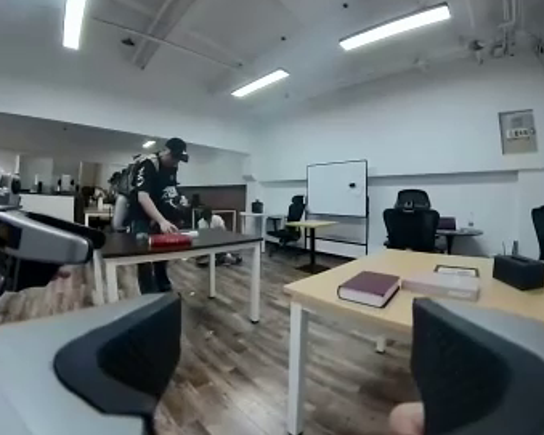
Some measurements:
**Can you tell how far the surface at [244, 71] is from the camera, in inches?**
139.2 in

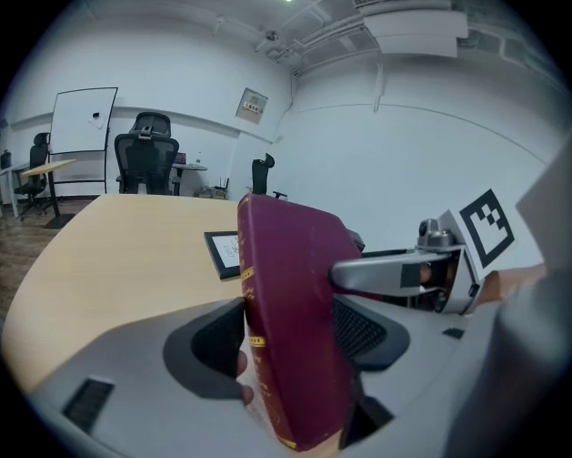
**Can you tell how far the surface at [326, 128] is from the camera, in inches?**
62.5 in

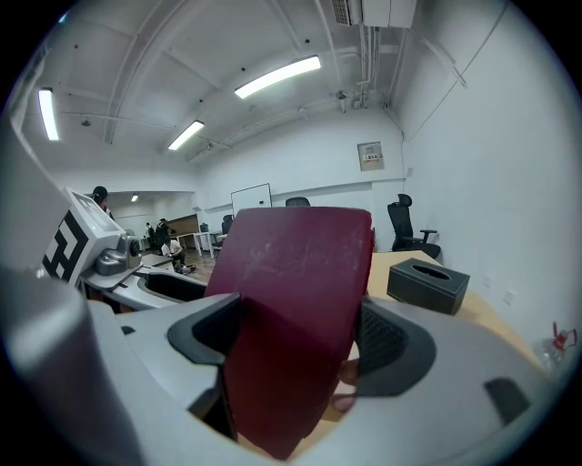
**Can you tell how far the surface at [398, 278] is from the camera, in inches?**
12.5 in

